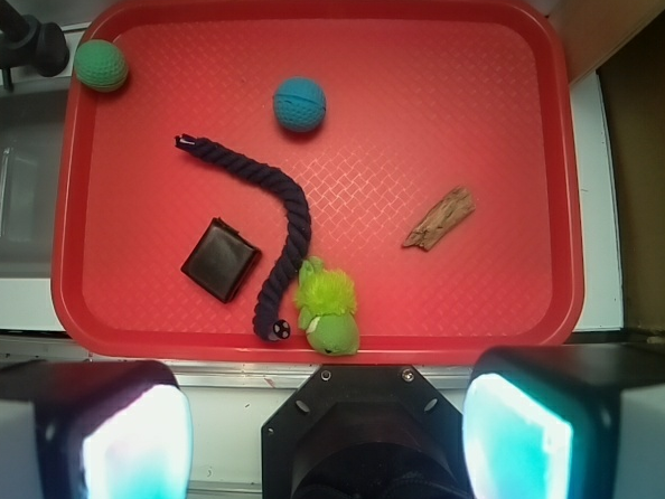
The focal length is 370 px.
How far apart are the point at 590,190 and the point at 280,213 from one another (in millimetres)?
254

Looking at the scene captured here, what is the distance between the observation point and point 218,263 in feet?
0.88

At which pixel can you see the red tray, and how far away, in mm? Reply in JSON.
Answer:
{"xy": [534, 143], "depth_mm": 303}

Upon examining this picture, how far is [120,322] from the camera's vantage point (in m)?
0.28

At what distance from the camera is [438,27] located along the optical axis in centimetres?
31.0

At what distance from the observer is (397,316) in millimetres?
283

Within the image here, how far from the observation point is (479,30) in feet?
1.02

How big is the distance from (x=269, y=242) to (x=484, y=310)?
0.570 feet

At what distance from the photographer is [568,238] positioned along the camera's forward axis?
11.02 inches

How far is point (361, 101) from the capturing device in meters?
0.30

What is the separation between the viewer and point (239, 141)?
294 millimetres

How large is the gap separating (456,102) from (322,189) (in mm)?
133

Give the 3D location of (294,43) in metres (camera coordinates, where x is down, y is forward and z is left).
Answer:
(-0.174, 0.305, 0.031)

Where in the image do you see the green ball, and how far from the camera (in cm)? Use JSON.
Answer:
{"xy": [102, 64], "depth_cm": 27.0}

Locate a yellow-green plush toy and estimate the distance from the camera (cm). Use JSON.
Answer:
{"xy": [327, 308], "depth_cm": 25.3}

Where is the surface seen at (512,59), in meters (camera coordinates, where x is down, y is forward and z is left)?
(-0.162, 0.310, -0.154)

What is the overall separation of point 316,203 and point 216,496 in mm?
240

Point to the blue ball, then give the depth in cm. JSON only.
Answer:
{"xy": [299, 104], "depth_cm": 27.4}

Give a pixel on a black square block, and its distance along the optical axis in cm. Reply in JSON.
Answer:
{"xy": [222, 259], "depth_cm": 26.9}

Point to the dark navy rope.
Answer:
(299,218)
